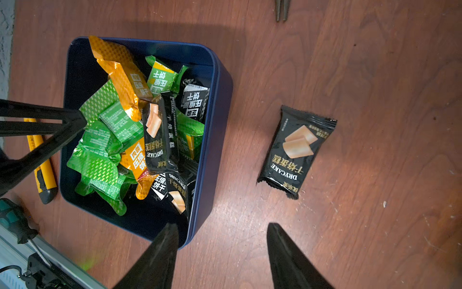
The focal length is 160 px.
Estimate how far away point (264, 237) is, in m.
0.191
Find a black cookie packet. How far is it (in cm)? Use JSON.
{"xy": [304, 129], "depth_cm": 16.4}
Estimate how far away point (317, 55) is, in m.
0.167
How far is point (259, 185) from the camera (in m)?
0.190
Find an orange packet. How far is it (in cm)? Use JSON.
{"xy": [113, 55], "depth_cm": 17.0}
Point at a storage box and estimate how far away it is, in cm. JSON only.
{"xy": [82, 88], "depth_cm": 20.7}
